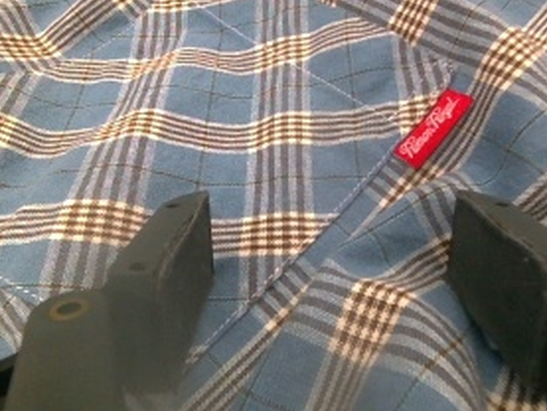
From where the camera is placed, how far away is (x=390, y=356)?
0.267 ft

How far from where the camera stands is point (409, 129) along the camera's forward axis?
0.120 meters

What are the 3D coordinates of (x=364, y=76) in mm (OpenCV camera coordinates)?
(30, -42, 138)

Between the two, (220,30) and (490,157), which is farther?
(220,30)

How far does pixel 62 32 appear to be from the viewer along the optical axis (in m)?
0.168

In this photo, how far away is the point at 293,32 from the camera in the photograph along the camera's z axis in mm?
160

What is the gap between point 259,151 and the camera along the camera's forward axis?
121 millimetres

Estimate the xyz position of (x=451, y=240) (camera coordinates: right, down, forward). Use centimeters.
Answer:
(3.9, 0.8, 9.3)

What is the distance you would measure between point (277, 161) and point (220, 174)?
0.016 m

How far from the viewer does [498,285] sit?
0.256ft

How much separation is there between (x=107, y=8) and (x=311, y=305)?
148 millimetres

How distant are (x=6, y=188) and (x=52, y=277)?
0.038m

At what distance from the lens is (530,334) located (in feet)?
0.231

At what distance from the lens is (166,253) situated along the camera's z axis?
0.076 m

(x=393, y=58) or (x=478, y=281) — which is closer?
(x=478, y=281)

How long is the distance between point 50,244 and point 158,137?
1.61 inches

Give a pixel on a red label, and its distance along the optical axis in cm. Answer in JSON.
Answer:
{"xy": [435, 129], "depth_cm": 11.6}

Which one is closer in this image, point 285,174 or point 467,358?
point 467,358
